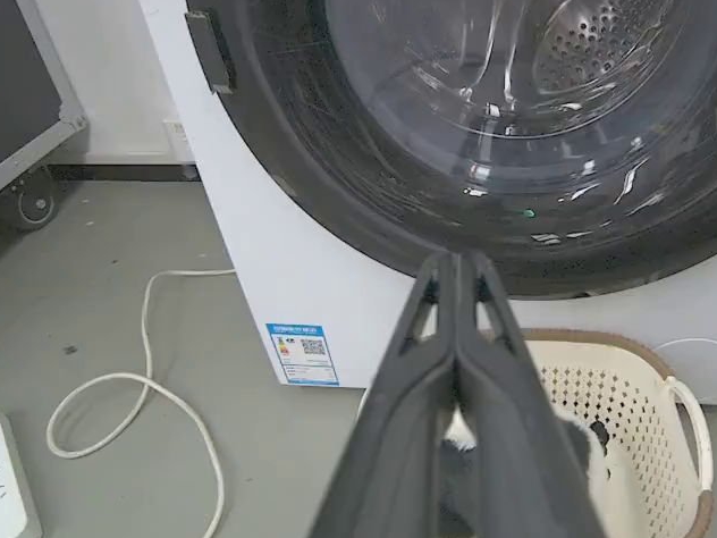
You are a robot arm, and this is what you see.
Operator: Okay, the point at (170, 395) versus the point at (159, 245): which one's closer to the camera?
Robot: Looks like the point at (170, 395).
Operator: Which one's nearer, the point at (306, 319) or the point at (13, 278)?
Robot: I'd say the point at (306, 319).
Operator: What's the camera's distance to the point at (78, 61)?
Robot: 1177 millimetres from the camera.
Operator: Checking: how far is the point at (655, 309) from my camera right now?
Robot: The point at (655, 309) sits about 520 millimetres away.
